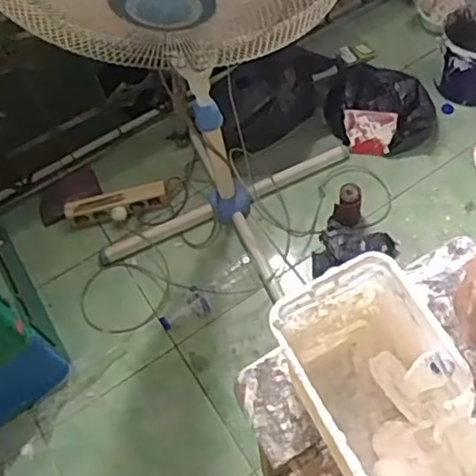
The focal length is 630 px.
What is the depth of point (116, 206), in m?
1.43
